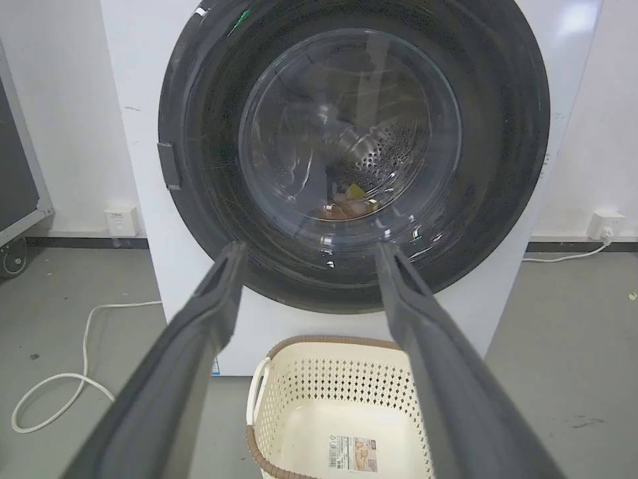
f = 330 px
Prompt: Where in the image do you see a door, and how far from the camera (in millimetres)?
Response: <350, 134>, 476 millimetres

Prompt: What's the z-distance of pixel <19, 22> from the camera in millimetres? Number only.
Response: 821

